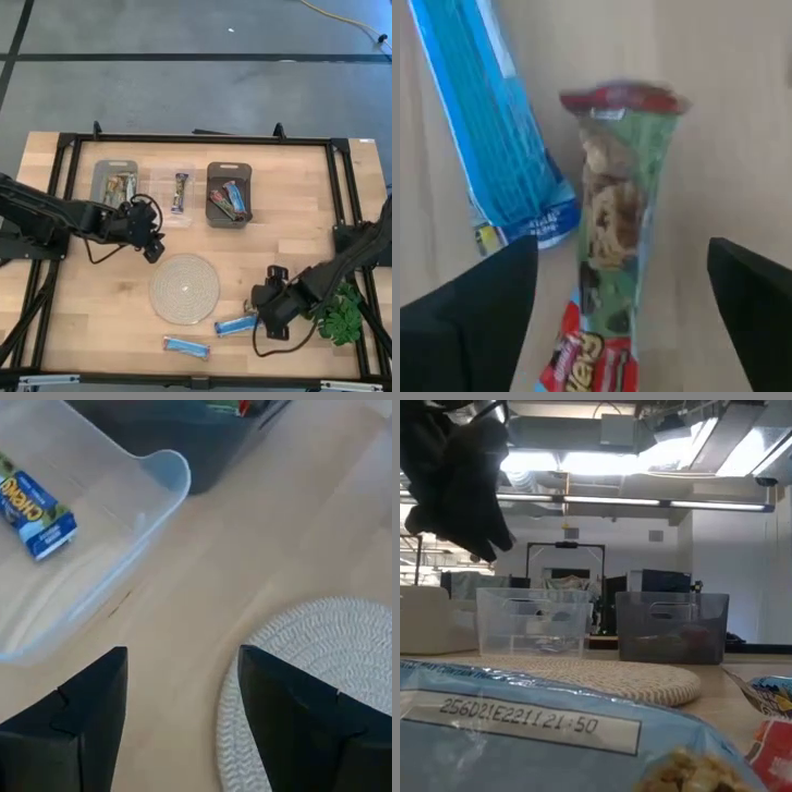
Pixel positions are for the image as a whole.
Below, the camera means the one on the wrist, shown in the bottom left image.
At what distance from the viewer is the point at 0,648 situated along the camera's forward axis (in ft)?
0.633

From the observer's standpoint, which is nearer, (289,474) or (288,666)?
(288,666)

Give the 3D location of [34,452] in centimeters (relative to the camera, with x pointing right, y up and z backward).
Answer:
(-11.8, 10.5, -24.3)

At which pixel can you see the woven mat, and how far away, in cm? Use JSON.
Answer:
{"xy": [354, 671], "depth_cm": 25.4}

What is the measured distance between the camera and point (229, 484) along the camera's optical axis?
0.943 feet

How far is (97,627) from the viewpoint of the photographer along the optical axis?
0.216 meters

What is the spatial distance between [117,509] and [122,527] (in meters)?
0.015

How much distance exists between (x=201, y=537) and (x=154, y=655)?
95 millimetres

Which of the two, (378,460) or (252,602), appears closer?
(252,602)

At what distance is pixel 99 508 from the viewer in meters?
0.245

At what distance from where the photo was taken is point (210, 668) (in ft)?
0.755

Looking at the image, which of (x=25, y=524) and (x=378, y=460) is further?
(x=378, y=460)

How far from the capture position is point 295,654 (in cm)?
24.5

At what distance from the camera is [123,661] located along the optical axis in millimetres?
94

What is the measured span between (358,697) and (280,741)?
19.3 cm

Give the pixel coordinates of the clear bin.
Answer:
(6, 564)

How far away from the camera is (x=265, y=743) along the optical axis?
0.088 meters

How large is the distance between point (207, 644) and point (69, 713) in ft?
0.576

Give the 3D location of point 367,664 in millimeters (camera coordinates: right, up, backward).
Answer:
(115, -46, -259)
